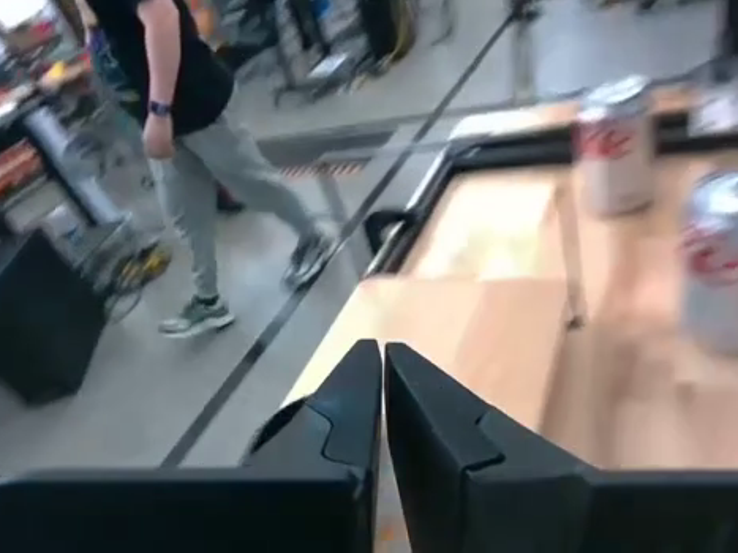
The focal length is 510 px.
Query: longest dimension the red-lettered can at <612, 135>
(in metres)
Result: 0.13 metres
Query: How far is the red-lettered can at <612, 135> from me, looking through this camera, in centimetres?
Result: 47 centimetres
